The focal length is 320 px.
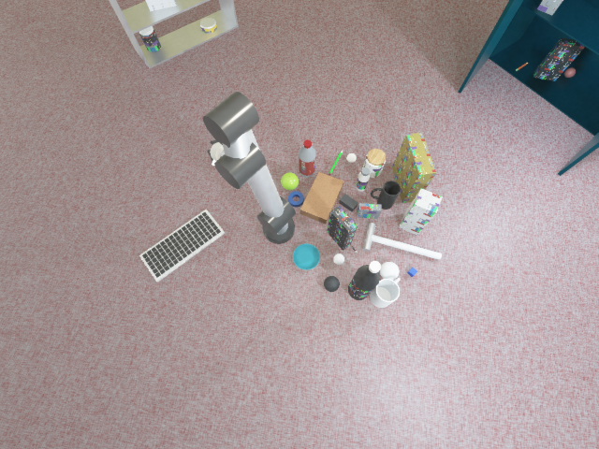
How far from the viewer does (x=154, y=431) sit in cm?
100.4

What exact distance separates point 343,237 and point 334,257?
0.10 meters

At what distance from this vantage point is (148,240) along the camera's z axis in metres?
1.26

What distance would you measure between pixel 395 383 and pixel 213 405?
23.04 inches

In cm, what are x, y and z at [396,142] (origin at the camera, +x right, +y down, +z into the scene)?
(42.7, -36.1, 143.0)

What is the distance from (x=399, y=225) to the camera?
1270 millimetres

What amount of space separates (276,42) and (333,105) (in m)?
0.51

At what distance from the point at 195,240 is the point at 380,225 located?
0.72 meters

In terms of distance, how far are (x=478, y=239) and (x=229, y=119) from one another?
40.27 inches

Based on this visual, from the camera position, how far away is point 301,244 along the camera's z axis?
122.0cm

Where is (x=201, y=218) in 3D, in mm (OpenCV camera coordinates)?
(-384, -24, 1276)

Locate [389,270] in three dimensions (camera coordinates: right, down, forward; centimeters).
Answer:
(31.5, 16.1, 113.2)

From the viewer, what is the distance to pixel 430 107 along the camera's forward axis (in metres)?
1.51

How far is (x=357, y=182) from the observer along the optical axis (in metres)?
1.30

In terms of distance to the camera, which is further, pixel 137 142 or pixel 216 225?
pixel 137 142

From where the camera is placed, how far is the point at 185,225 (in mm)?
1263

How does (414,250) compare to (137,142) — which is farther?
(137,142)

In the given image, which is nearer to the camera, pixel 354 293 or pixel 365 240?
pixel 354 293

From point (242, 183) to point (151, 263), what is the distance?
584 millimetres

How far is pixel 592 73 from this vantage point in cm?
150.1

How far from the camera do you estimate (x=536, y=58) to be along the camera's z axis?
1.62 m
